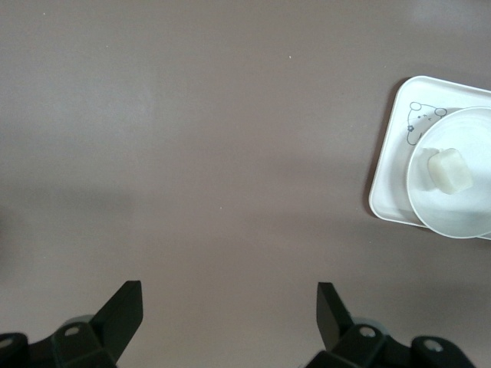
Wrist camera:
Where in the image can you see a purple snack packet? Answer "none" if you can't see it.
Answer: none
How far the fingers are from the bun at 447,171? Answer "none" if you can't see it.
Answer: The gap is 426 mm.
